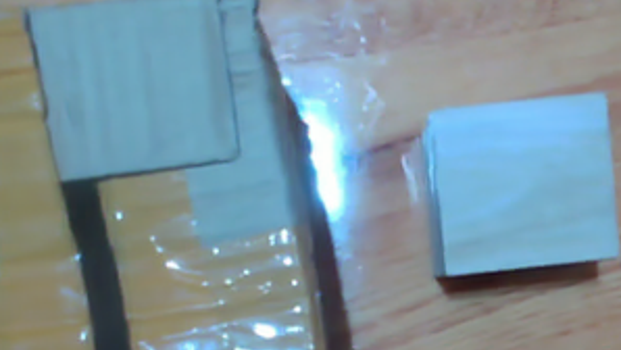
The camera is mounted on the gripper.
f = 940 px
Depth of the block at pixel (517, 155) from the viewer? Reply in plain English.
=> In this image, the depth of the block at pixel (517, 155) is roughly 31.9 centimetres.
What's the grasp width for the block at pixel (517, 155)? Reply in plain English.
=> The width across the block at pixel (517, 155) works out to 6.2 centimetres.
